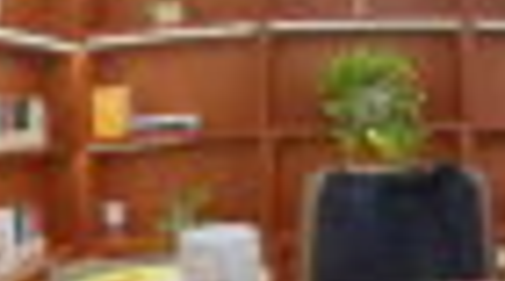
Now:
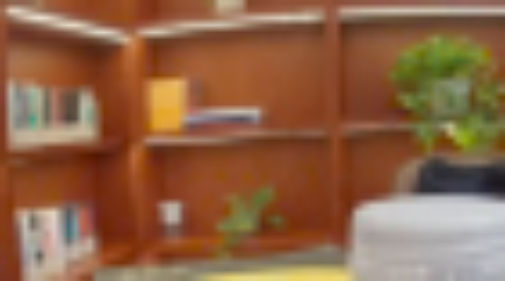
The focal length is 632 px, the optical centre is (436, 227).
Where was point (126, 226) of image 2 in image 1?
[72, 227]
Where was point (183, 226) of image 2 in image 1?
[125, 227]
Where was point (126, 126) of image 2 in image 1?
[72, 132]
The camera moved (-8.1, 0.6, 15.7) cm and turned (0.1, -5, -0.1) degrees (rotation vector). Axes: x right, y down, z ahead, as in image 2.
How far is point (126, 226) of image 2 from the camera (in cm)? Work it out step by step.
Same point in image 1: (72, 227)
Lens distortion: too large to triangulate
Depth: about 233.6 cm
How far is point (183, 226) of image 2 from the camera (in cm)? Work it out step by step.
Same point in image 1: (125, 227)
Lens distortion: too large to triangulate
Depth: about 251.6 cm
